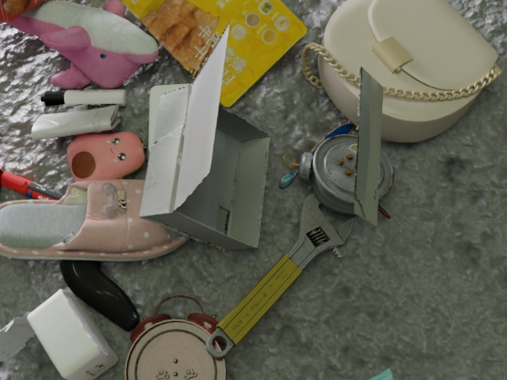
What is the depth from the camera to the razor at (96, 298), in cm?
95.5
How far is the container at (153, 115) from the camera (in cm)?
102.8
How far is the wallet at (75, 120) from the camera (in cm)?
103.5
